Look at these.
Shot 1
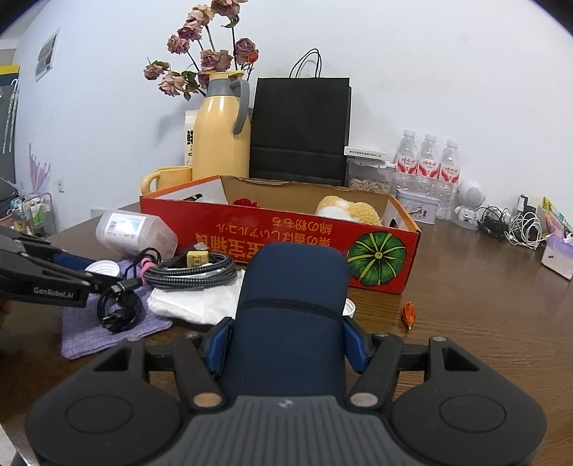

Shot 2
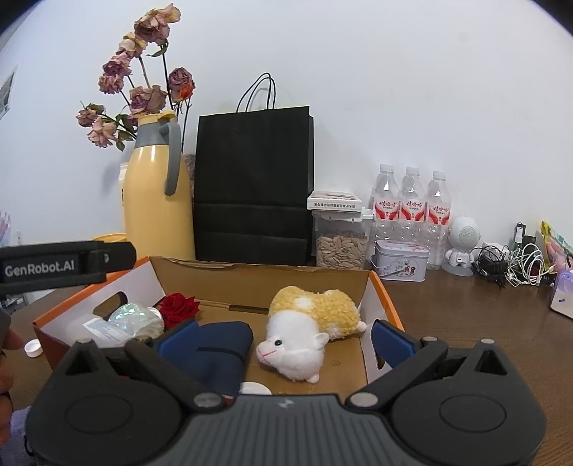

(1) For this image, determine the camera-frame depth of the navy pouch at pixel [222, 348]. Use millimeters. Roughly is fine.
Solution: 227
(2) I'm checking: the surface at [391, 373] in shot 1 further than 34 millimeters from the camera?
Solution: yes
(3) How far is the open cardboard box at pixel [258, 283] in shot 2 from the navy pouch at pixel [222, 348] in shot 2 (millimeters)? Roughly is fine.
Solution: 138
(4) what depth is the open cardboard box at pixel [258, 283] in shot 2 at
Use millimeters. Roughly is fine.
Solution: 355
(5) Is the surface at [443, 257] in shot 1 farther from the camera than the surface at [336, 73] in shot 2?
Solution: no
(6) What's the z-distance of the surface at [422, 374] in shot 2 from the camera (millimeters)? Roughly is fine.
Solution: 66
